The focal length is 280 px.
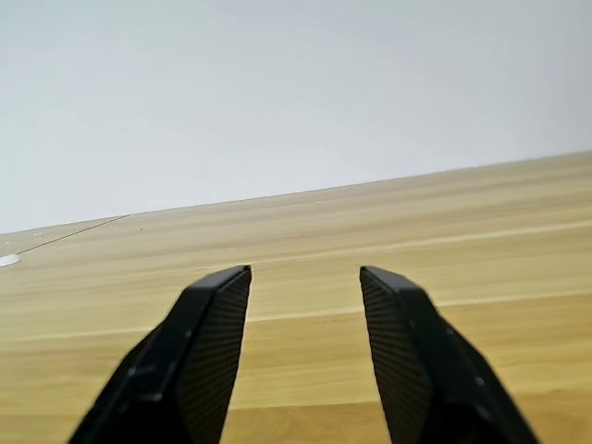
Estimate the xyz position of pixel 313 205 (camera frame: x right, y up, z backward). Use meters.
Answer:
(0.024, 0.062, -0.505)

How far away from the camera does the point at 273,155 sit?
557 mm

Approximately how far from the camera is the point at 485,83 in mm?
505

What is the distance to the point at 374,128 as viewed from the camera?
535 mm

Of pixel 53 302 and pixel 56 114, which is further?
pixel 56 114

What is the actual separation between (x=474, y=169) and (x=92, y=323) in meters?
0.649

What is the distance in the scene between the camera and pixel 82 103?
1.725 ft

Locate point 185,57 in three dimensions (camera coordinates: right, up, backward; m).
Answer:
(-0.202, 0.322, -0.496)

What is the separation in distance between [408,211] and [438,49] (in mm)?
308

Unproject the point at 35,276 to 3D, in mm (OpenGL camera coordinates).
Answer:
(-368, -50, -389)

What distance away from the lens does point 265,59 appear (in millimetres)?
494

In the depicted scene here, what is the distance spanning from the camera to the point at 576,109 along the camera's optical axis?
20.34 inches

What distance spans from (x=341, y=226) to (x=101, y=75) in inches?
20.40

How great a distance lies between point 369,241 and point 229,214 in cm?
30.1

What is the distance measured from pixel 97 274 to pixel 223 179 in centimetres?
29.1

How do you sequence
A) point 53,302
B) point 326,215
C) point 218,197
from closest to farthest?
1. point 53,302
2. point 326,215
3. point 218,197

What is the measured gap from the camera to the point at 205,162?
56.3 cm

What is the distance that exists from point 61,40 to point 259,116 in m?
0.371

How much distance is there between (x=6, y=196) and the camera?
0.599 m

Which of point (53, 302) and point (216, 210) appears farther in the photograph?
point (216, 210)

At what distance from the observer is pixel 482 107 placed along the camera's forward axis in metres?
0.520

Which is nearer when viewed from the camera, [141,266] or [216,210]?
[141,266]

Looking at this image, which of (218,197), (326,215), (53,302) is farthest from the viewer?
(218,197)
